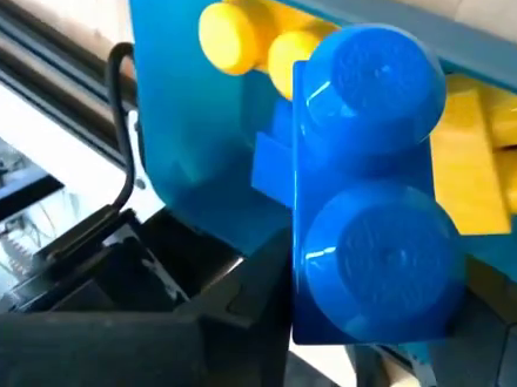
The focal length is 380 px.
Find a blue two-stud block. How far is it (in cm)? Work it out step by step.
Pixel: (378, 259)
Endpoints: (338, 32), (370, 341)
Span in pixels = √((370 − 338)² + (341 − 32)²) = 311 px
Actual span ≈ 5.5 cm
Distance = focal length × actual span / span in pixels = 380 × 5.5 / 311 = 6.7 cm
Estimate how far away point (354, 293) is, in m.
0.061
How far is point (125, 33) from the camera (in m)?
0.259
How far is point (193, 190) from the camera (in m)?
0.220
